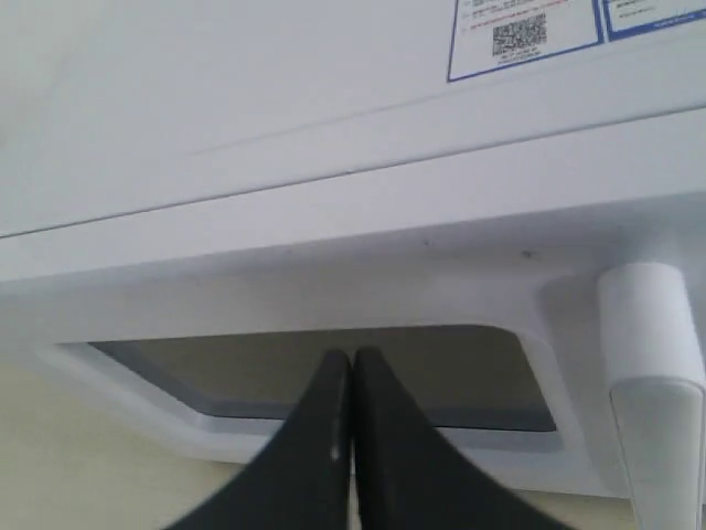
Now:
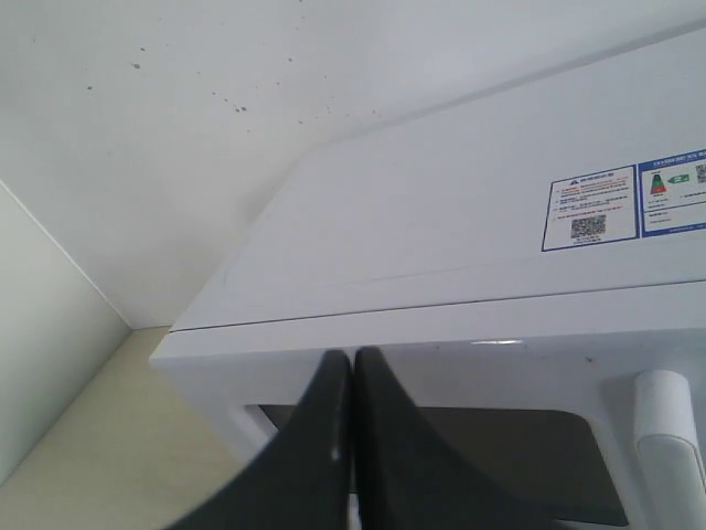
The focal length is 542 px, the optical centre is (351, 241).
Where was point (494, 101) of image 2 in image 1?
out of view
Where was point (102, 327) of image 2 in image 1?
out of view
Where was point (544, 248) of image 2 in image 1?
[451, 77]
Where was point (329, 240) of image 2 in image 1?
[151, 97]
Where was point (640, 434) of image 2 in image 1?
[615, 375]
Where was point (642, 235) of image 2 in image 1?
[609, 39]
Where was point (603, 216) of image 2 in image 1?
[542, 17]
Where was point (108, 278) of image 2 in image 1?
out of view
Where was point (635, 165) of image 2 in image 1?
out of view
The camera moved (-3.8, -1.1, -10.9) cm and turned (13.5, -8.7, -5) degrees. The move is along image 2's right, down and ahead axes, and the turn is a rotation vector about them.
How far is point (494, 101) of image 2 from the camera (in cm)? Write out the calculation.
In image 1: out of view, so can't triangulate
Depth by eye ~ 49.5 cm
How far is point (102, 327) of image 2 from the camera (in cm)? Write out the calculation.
In image 1: out of view, so can't triangulate
Depth by eye ~ 104.8 cm
